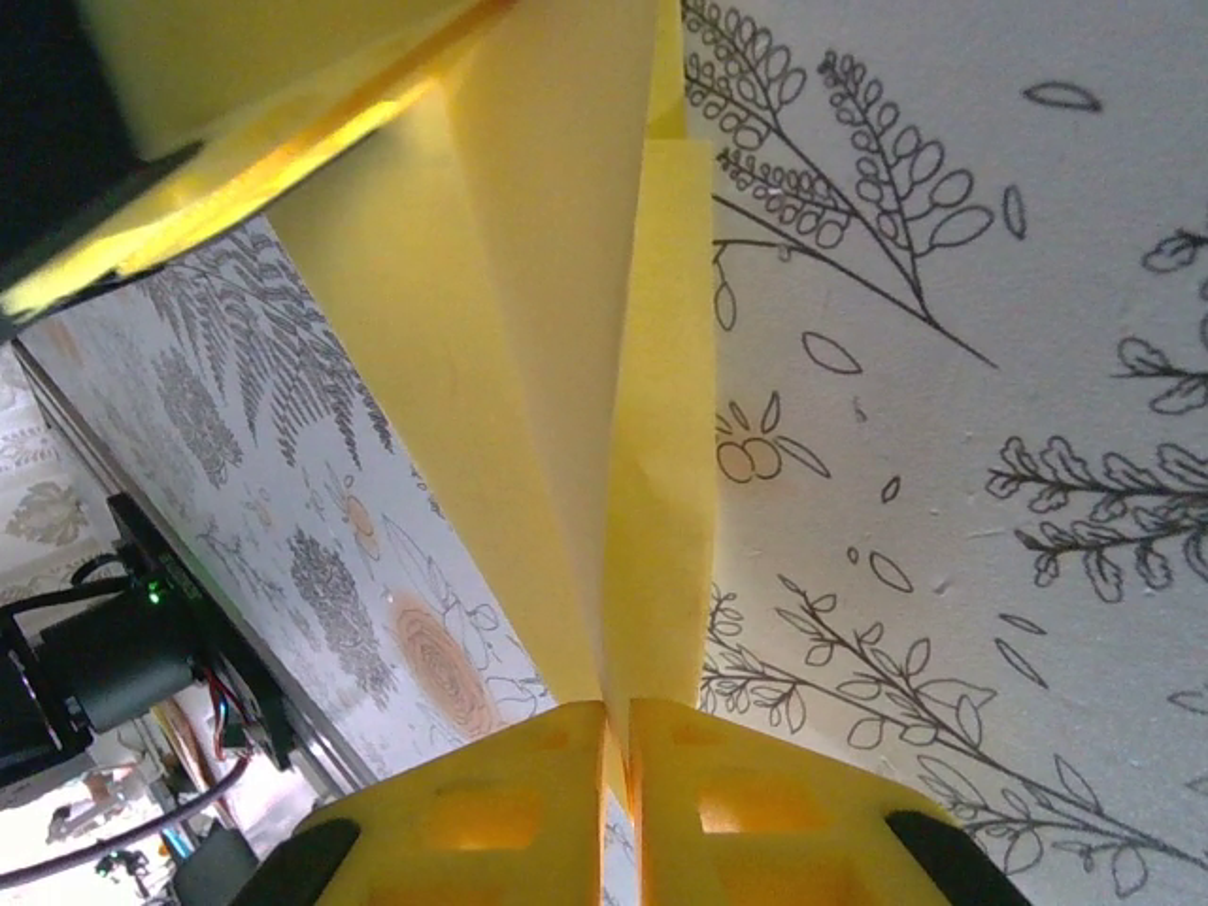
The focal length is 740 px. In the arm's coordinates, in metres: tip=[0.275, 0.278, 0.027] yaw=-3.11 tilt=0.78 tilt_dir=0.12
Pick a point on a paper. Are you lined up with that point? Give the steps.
Paper: at (567, 378)
Going straight down, the gripper lands at: (674, 685)
Gap right in the image: about -0.021 m
Gap up in the image: about 0.039 m
Image right, in the arm's axes = (cos(yaw), sin(yaw)) = (cos(-3.11), sin(-3.11)) = (-1.000, -0.032)
Image up, in the arm's axes = (-sin(yaw), cos(yaw)) = (0.032, -1.000)
Move = gap right * image right + gap up * image up = -0.021 * (-1.000, -0.032) + 0.039 * (0.032, -1.000) = (0.022, -0.038) m
Target = tip + move = (0.275, 0.278) + (0.022, -0.038) = (0.297, 0.240) m
Length of the move = sqrt(0.022^2 + (-0.038)^2) = 0.044 m
Lined up (within 0.02 m)? 0.044 >= 0.02, so no
